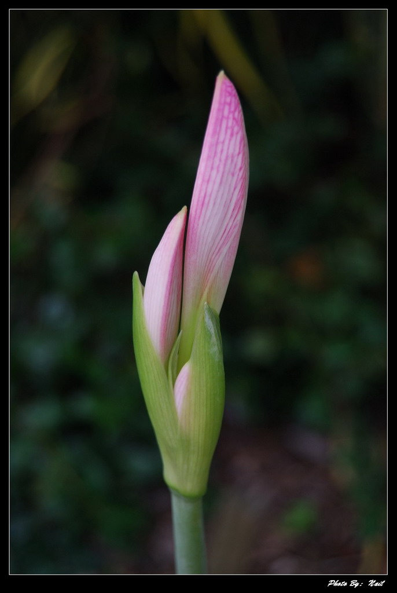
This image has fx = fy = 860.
Prompt: Which is bigger, the striped pink petal at <216, 209> or the unopened flower at <201, 297>?
Response: The unopened flower

Prompt: would the green bud sheath at <193, 398> be more than 1.2 cm across
(Y/N)
Response: Y

Prompt: Let's figure out how wide the flower stem at <188, 535> is. Roughly is fine.
Response: 1 cm

Prompt: wondering how long the green bud sheath at <193, 398> is
Roughly is fine.
Response: 8 cm

Prompt: What's the camera's distance to the green bud sheath at <193, 398>? Roughly is fine.
Response: 30 cm

